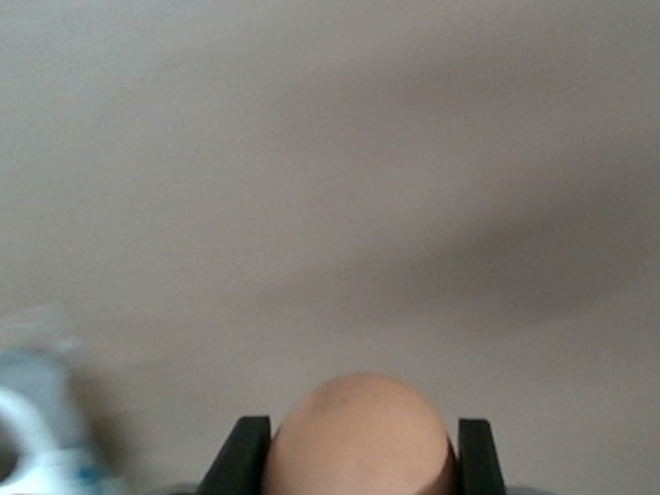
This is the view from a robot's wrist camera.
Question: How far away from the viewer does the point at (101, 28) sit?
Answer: Along the camera's viewing axis, the point at (101, 28) is 244mm out.

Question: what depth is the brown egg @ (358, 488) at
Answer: Along the camera's viewing axis, the brown egg @ (358, 488) is 139mm out.

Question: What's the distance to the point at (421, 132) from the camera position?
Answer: From the viewpoint of this photo, the point at (421, 132) is 252mm away.

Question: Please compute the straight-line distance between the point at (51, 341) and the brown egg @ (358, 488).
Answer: From the point at (51, 341) to the brown egg @ (358, 488) it is 187mm.

